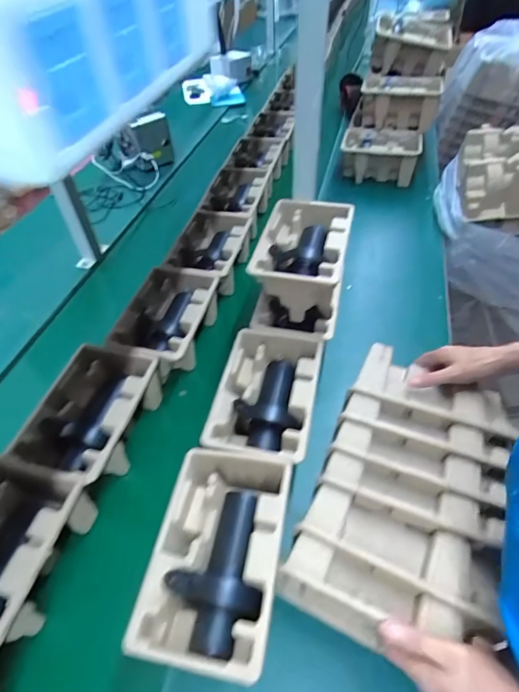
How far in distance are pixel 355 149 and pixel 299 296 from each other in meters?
0.754

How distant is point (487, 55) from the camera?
130.8cm

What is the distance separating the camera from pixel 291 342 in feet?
2.219

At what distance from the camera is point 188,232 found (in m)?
0.944

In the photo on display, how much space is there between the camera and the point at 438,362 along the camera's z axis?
591 millimetres

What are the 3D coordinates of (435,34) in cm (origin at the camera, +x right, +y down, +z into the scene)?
(50.3, -89.0, 112.5)

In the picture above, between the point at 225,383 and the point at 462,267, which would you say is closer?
the point at 225,383

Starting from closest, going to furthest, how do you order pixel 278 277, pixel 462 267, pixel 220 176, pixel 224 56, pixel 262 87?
pixel 278 277 < pixel 462 267 < pixel 220 176 < pixel 224 56 < pixel 262 87

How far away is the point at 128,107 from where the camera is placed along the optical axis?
16.3cm

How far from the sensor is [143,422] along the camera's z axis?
2.304 ft

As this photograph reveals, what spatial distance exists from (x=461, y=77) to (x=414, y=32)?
1.242 ft

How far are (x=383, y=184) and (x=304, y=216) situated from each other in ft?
2.071

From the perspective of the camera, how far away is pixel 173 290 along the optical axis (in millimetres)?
809

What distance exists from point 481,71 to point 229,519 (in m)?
1.614

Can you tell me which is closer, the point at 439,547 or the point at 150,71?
the point at 150,71

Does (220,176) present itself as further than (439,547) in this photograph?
Yes

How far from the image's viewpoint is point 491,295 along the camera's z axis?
103.2 centimetres

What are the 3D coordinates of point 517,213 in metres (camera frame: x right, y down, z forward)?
(0.590, -0.303, 0.897)

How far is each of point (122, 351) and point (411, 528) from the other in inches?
19.90

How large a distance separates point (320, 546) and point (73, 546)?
36.9 centimetres

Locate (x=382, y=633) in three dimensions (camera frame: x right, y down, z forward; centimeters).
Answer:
(11.4, 26.6, 36.4)

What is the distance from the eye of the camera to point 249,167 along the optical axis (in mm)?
1110

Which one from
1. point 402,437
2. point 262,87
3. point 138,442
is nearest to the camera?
point 402,437
